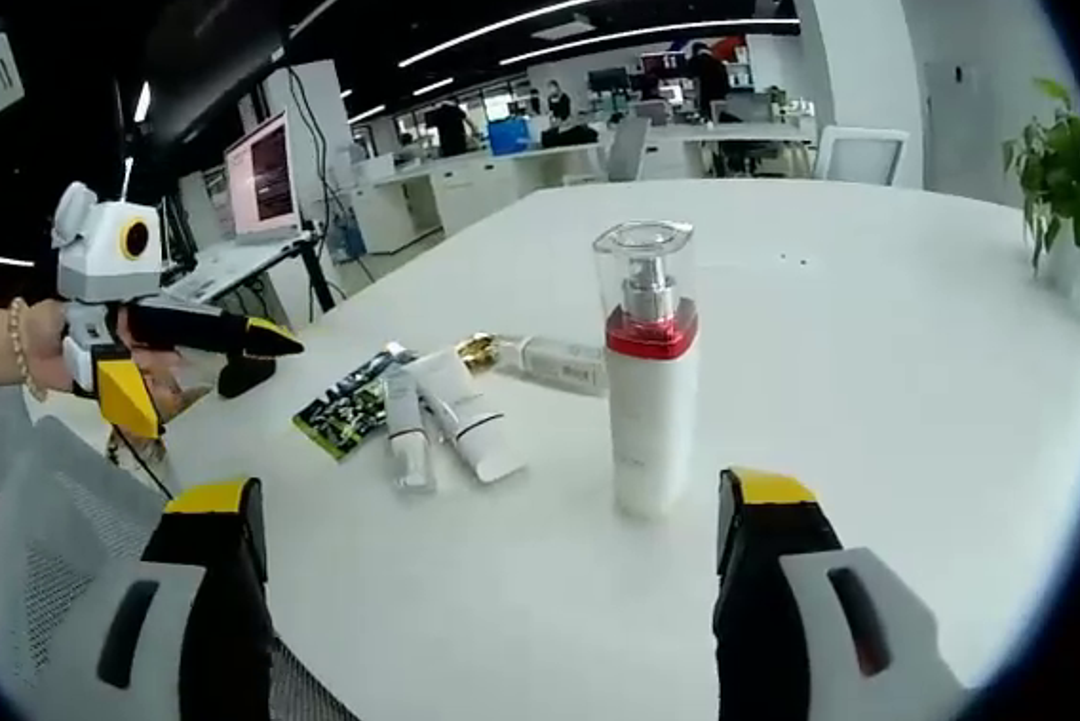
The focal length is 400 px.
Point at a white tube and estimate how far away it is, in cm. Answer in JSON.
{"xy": [472, 427], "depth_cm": 28.3}
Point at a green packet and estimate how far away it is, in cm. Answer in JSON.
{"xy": [337, 421], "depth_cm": 36.9}
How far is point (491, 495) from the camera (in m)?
0.26
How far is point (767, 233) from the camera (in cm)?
53.1
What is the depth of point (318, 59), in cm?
428.4
